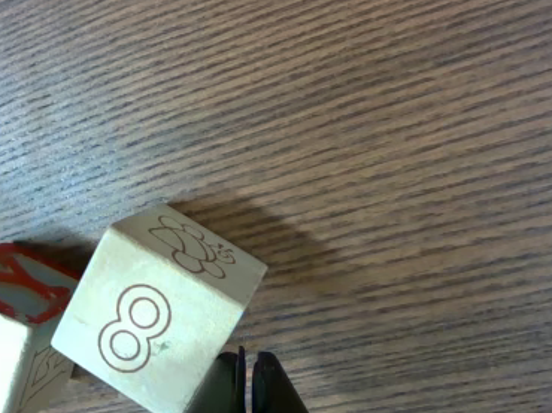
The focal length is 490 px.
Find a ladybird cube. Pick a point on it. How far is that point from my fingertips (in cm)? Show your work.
Where the fingertips would meet: at (246, 375), depth ≈ 9.5 cm
Ladybird cube: at (170, 281), depth ≈ 9.0 cm
Forward = object depth - fingertip depth = 9.0 - 9.5 = -0.5 cm
Right of the fingertips ≈ -1.4 cm
Down from the fingertips ≈ -1.9 cm
Distance = √(forward² + right² + down²) = √((-0.5)² + (-1.4)² + (-1.9)²) = 2.4 cm
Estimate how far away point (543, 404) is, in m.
0.109
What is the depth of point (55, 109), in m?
0.123
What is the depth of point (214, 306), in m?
0.089
